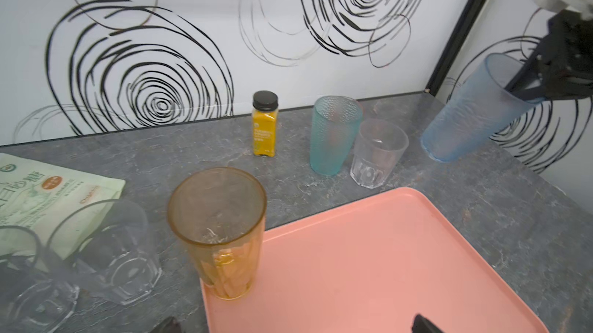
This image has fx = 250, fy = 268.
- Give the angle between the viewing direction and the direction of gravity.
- ~48 deg
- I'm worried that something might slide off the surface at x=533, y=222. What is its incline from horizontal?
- ~0 deg
